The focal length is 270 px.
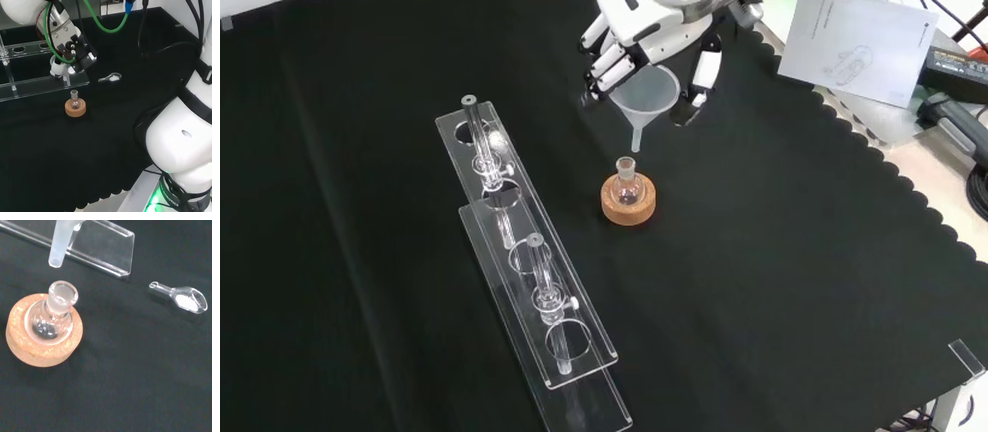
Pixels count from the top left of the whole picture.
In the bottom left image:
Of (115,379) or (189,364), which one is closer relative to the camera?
(115,379)

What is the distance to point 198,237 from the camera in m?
0.553

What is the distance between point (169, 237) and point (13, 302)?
0.327m

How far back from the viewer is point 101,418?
0.299m

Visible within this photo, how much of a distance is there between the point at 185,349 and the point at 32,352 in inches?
8.97

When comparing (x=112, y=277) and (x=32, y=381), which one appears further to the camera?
(x=112, y=277)

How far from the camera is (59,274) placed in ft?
1.201

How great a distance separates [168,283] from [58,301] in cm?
25.6

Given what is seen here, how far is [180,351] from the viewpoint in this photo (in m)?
0.390

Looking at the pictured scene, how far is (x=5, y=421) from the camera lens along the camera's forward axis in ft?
0.859

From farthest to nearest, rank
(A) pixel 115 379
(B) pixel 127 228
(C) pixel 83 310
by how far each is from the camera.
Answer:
1. (B) pixel 127 228
2. (C) pixel 83 310
3. (A) pixel 115 379

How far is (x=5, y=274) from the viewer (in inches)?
13.14

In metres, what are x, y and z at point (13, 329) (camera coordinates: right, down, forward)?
(-0.092, 0.004, 0.275)

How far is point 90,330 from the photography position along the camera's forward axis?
0.345 m

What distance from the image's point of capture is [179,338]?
40.1 cm

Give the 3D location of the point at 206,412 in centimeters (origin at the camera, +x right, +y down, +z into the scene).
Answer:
(13.6, 11.7, 36.0)

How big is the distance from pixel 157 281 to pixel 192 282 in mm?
79
